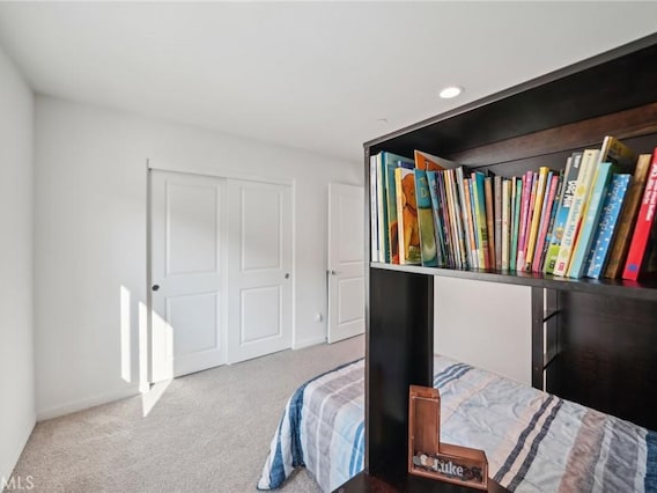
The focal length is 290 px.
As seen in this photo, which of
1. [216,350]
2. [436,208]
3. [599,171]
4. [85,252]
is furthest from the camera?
[216,350]

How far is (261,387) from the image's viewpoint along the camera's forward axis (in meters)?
2.65

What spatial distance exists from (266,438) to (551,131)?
2.25 meters

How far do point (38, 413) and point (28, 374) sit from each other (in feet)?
1.28

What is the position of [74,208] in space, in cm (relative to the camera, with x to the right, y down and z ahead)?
(-199, -30, 231)

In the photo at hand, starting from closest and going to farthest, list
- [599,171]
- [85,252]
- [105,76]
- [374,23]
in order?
[599,171]
[374,23]
[105,76]
[85,252]

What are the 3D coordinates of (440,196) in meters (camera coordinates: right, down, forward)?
(0.30, -0.14, 0.78)

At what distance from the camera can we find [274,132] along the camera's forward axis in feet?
9.79

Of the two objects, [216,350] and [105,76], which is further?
[216,350]

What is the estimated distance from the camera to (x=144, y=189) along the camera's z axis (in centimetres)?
259

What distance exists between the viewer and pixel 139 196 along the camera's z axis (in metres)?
2.57

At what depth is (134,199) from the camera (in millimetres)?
2559

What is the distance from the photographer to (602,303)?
74.6 inches

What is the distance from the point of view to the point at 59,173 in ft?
7.40

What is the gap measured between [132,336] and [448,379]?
255cm

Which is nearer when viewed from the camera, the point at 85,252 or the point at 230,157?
the point at 85,252

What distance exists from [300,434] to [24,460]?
1713mm

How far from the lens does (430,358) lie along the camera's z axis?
1050mm

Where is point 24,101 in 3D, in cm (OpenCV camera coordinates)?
(-205, -98, 199)

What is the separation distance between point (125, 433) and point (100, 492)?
0.51 meters

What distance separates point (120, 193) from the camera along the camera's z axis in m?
2.50

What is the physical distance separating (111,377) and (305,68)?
285 centimetres

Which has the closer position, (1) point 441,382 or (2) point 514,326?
(1) point 441,382
